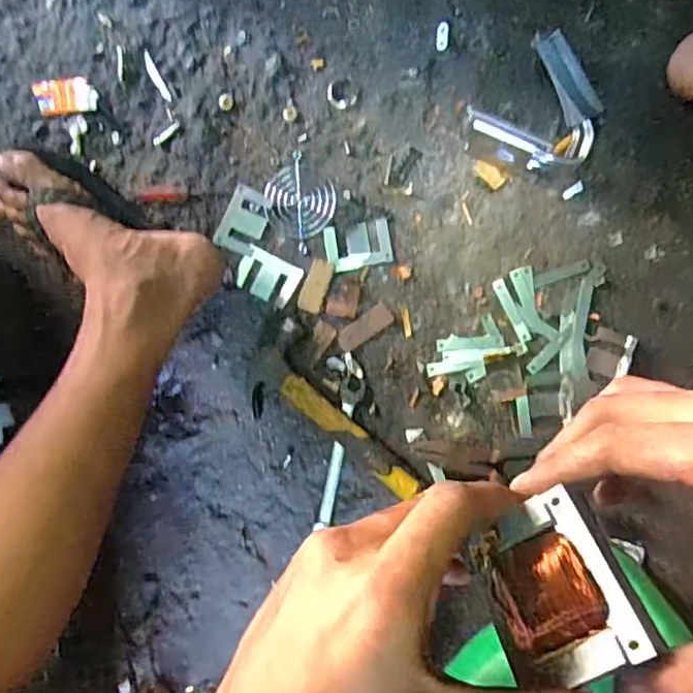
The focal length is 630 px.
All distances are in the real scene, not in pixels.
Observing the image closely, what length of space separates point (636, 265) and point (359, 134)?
0.304 metres

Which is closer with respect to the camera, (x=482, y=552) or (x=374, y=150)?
(x=482, y=552)

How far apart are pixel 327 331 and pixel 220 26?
1.126ft

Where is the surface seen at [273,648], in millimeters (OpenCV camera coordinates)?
(-25, 105, 220)

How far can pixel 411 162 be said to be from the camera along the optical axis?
0.630 metres

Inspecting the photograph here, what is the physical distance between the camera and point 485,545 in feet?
0.821

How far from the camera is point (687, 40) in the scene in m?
0.559

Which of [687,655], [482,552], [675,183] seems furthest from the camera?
[675,183]

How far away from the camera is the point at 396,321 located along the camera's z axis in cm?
62.5

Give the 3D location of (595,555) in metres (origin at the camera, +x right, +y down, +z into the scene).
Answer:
(0.094, 0.079, 0.236)

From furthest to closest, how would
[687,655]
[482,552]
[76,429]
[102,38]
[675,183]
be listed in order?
1. [102,38]
2. [675,183]
3. [76,429]
4. [482,552]
5. [687,655]

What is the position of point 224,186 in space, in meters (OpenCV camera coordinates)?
(-0.126, -0.166, 0.654)

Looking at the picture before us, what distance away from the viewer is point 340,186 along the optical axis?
0.638 meters

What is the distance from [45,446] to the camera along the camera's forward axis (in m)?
0.478

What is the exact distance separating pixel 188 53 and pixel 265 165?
151mm

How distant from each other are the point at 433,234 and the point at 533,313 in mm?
125

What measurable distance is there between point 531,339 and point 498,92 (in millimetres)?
249

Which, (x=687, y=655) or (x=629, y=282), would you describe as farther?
(x=629, y=282)

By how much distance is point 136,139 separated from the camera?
26.67 inches

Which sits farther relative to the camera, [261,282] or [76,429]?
[261,282]

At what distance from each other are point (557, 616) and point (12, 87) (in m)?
0.744

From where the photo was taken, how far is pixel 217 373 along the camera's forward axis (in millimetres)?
648

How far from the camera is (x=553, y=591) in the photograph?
9.15 inches
